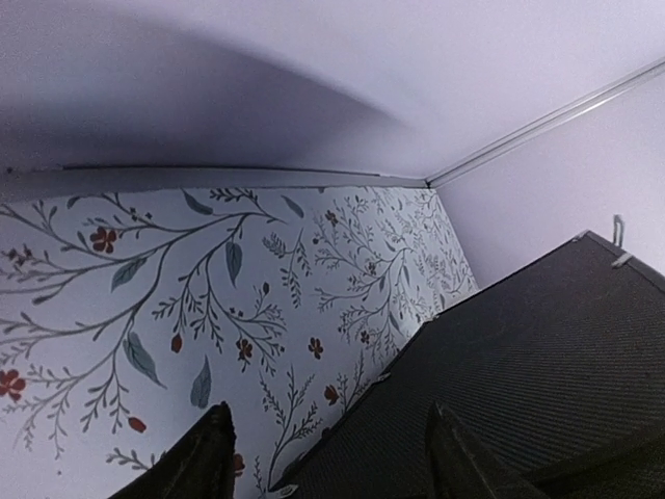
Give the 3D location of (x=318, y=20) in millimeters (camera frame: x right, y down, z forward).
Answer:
(-5, -116, 158)

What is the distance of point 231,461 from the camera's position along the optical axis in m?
0.090

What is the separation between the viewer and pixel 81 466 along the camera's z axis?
0.111 meters

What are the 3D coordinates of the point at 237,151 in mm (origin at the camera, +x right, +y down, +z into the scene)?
(-72, -73, 265)

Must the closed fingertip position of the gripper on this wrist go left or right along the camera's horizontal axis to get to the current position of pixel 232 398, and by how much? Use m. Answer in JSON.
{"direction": "left", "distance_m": 0.058}

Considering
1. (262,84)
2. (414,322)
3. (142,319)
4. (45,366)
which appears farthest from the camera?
(414,322)

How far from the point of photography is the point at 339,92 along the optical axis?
0.244 m

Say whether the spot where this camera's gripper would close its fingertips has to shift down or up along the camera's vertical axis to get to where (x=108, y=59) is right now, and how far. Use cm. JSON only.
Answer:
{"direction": "up", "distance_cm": 13.1}

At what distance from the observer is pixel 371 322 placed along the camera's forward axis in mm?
349

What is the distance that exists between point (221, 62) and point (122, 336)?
0.490 feet

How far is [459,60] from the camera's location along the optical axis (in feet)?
0.861

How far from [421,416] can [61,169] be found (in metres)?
0.269

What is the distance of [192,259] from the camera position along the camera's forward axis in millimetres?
213

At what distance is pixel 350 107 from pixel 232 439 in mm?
256

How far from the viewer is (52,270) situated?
138 millimetres

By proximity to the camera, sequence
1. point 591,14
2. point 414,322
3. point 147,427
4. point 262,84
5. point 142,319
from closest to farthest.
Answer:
point 147,427
point 142,319
point 262,84
point 591,14
point 414,322

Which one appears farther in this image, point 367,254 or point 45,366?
point 367,254

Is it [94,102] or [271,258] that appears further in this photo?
[271,258]

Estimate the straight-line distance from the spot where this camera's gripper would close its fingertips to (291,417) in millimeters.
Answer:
147

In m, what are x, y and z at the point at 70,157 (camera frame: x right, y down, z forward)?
(-0.147, -0.049, 0.160)

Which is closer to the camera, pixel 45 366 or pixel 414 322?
pixel 45 366

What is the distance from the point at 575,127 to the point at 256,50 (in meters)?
0.792

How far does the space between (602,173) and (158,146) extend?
0.850 meters

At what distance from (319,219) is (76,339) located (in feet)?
0.816

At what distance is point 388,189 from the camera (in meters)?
0.533

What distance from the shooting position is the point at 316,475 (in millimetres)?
189

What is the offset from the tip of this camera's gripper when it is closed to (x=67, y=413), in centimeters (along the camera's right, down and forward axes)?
(-11.9, 2.5, 2.4)
